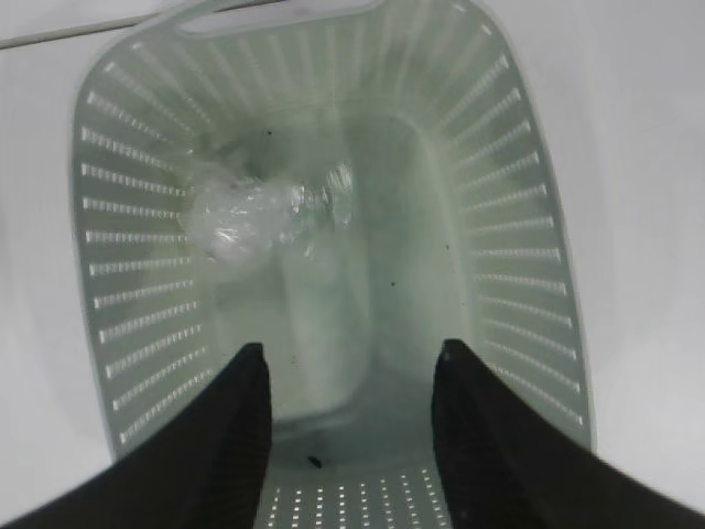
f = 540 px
[request] As seen in the photo, which lies farther from the camera: point (621,226) or the basket at pixel (518,209)?
[reply] point (621,226)
[request] Say whether point (165,430) is located less than 4.2 cm from the camera that shot this. Answer yes or no.
[reply] no
[request] From where this photo was taken, how far away is the crumpled plastic sheet at pixel (259,215)? Answer in centimeters. Digits only.
[reply] 26.2
